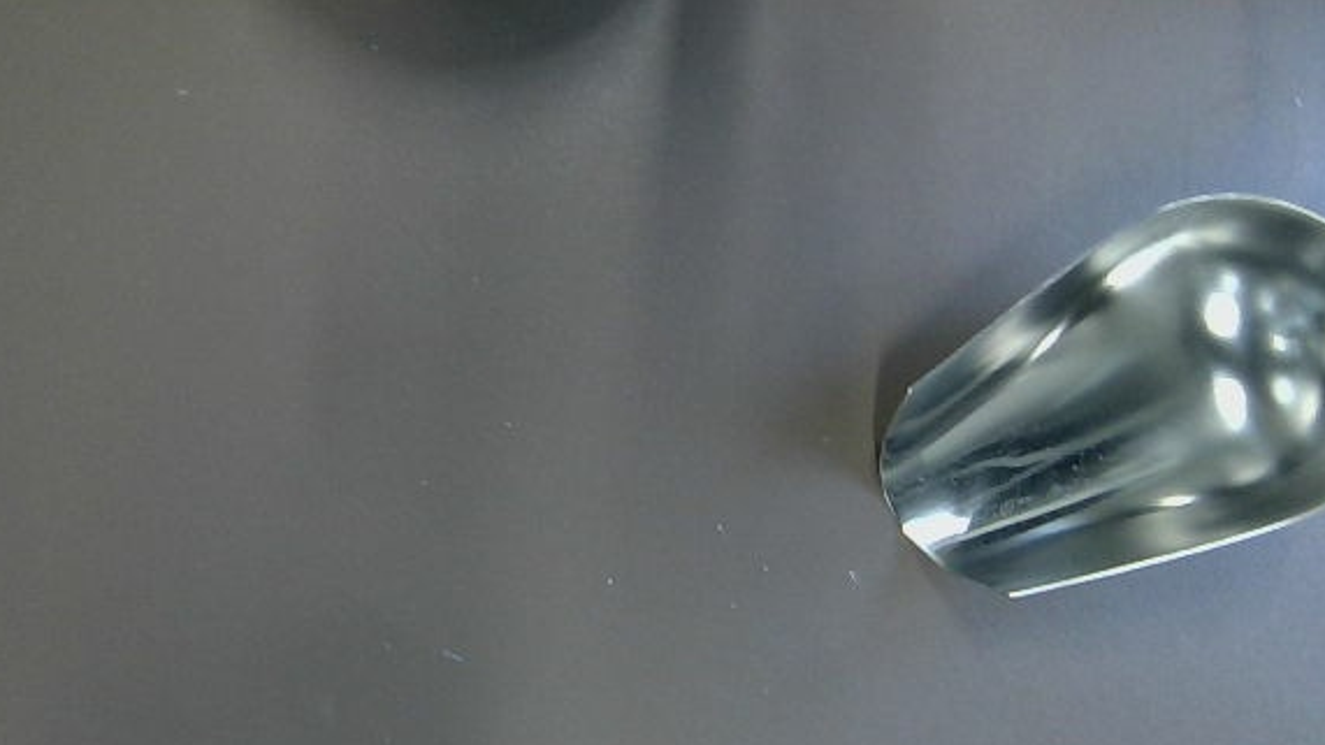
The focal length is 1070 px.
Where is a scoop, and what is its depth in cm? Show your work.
Position in the image: (1140, 418)
Edge pixels: (1084, 258), (1167, 557)
Size in the image = √((1167 − 1084)² + (557 − 258)²) = 310 px
True size ≈ 9.2 cm
Depth = focal length × true size / size in the image = 1070 × 9.2 / 310 = 31.8 cm
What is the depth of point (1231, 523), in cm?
31.6
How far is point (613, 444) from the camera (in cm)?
33.1
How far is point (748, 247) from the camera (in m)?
0.343
